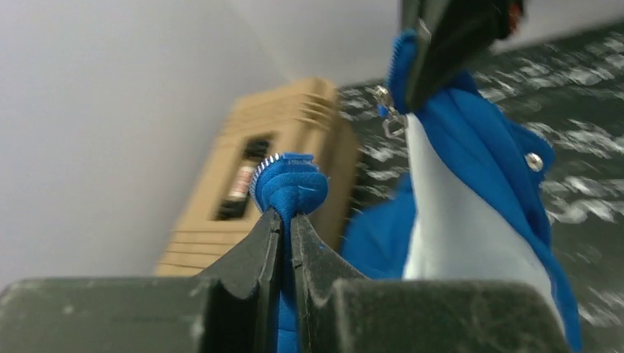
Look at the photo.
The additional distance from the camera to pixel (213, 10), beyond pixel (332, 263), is 73 centimetres.
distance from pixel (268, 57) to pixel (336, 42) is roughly 20 centimetres
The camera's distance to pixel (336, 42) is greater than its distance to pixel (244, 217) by 36 centimetres.
